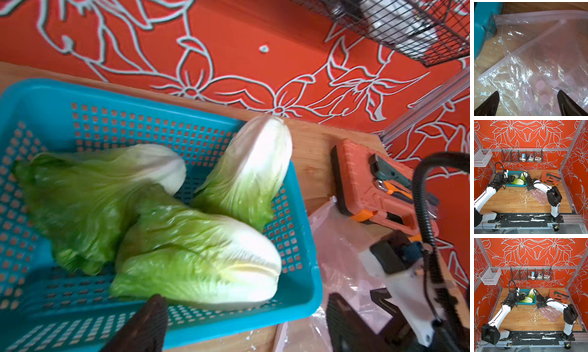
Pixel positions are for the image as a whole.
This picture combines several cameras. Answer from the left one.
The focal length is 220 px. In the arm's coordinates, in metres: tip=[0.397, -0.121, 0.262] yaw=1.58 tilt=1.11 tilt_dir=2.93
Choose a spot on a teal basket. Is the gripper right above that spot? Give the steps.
Teal basket: at (26, 88)
Spot straight below the gripper: (181, 322)
Error right in the picture ≈ -0.193 m
Error up in the picture ≈ 0.190 m
Picture right, in the arm's axes = (cos(yaw), sin(yaw)) = (cos(1.58), sin(1.58)) = (-0.009, 1.000)
Picture up, in the arm's axes = (-sin(yaw), cos(yaw)) = (-1.000, -0.009)
Move = error right × picture right + error up × picture up = -0.193 × (-0.009, 1.000) + 0.190 × (-1.000, -0.009) = (-0.188, -0.195) m
New position = tip + move = (0.397, -0.121) + (-0.188, -0.195) = (0.209, -0.316) m
Length of the move = √((-0.188)² + (-0.195)²) = 0.271 m
Lined up (within 0.02 m)? 0.271 ≥ 0.02, so no
